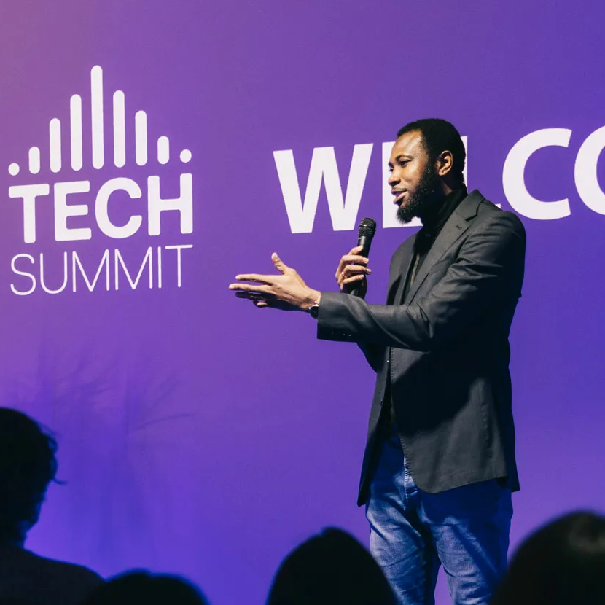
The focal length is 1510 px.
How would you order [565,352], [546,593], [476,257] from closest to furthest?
[546,593] → [476,257] → [565,352]

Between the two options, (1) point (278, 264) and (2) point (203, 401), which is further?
(2) point (203, 401)

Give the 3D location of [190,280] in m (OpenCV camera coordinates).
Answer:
(-0.43, -0.08, 5.79)

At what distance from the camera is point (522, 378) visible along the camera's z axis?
532 centimetres

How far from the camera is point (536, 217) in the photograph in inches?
209

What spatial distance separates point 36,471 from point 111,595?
3.39 ft

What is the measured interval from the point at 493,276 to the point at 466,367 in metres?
0.25

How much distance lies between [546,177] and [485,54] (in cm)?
49

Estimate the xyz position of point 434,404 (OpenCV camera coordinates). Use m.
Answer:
(0.35, 0.27, 4.05)

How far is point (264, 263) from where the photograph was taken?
5.68 m

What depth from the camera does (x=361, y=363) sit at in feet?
18.2

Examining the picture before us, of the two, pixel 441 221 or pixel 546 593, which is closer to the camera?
pixel 546 593

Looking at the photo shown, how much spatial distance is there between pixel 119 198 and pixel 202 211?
363mm

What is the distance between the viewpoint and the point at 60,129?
6.03m

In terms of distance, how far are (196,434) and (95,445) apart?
43cm

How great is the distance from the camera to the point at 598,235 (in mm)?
5211

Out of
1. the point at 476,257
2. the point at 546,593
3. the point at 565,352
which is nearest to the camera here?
the point at 546,593

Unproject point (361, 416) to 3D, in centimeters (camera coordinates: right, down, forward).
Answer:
(22, 42, 551)

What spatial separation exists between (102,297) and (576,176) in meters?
1.88

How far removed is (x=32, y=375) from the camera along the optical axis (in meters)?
5.98

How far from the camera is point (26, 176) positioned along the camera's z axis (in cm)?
606

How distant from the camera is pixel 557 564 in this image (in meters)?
1.33

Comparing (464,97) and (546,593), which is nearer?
(546,593)
